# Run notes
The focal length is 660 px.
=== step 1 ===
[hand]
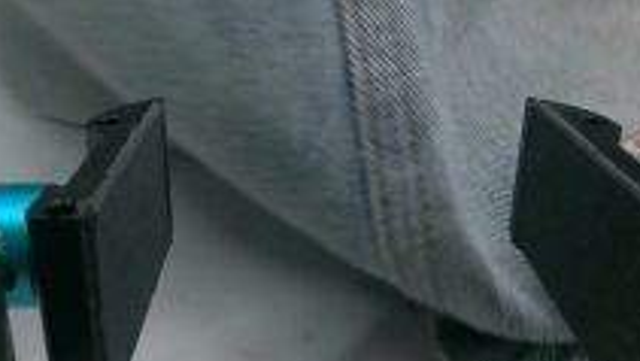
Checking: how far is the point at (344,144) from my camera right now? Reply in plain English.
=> About 4.3 inches.
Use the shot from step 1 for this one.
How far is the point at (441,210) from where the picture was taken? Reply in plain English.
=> Estimated at 4.3 inches.
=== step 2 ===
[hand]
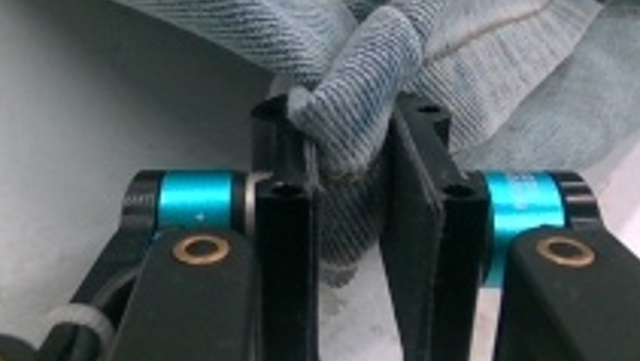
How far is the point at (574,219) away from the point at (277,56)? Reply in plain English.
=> roughly 1.9 inches
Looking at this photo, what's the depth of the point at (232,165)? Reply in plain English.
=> 6.0 inches.
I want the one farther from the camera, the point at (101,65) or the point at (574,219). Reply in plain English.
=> The more distant is the point at (101,65).
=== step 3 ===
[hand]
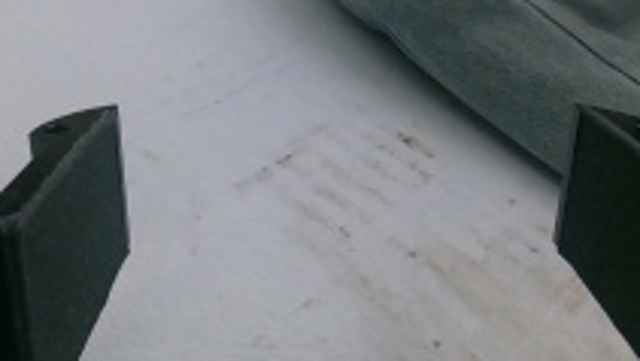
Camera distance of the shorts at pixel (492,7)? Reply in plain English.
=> About 9.5 inches from the camera.
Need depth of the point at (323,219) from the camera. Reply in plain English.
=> Maybe 8.4 inches.
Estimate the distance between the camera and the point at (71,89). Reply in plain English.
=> Depth: 9.3 inches.
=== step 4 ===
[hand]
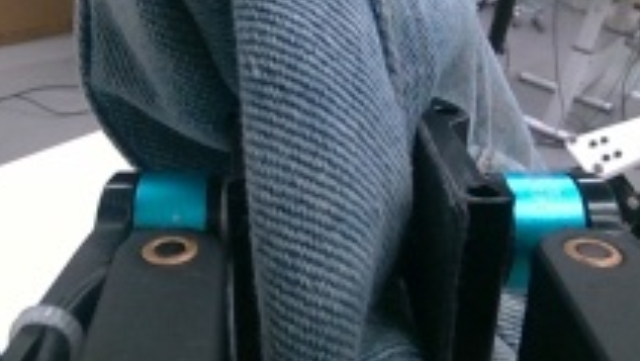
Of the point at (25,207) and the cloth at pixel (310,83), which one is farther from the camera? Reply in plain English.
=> The point at (25,207) is further away.
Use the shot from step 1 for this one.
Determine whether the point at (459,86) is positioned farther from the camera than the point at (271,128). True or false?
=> True
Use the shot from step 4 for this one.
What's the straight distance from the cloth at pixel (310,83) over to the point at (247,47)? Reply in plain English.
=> It's about 0.3 inches.
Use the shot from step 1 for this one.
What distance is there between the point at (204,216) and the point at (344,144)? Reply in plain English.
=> My estimate is 1.9 inches.
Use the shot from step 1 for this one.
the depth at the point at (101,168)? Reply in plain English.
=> 3.2 inches.
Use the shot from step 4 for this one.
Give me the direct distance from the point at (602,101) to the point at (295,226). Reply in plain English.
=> Approximately 140.6 inches.
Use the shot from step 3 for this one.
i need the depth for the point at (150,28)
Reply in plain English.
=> Maybe 10.8 inches.
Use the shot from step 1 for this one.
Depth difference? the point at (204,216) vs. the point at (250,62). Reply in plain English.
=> by 1.2 inches
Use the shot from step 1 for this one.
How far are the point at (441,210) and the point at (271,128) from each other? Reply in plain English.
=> About 1.2 inches, straight-line.
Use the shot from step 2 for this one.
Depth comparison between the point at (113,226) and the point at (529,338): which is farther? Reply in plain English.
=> The point at (113,226), I'd say.
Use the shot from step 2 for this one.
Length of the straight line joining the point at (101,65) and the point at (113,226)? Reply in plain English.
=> Around 1.7 inches.
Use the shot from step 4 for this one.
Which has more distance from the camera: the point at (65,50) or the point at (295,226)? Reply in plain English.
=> The point at (65,50) is more distant.
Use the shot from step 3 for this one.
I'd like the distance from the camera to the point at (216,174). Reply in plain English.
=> It's about 8.6 inches away.
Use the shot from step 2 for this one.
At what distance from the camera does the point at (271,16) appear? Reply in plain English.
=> About 3.9 inches.
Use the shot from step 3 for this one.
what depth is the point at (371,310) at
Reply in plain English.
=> Estimated at 7.5 inches.
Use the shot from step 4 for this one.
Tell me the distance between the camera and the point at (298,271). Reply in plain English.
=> The camera is 3.1 inches from the point at (298,271).
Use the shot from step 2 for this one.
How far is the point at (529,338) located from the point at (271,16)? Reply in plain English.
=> My estimate is 2.3 inches.
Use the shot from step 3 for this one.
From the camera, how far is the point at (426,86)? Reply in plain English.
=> That's 10.9 inches.
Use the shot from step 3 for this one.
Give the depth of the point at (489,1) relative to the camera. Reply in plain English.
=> It's roughly 9.6 inches from the lens.
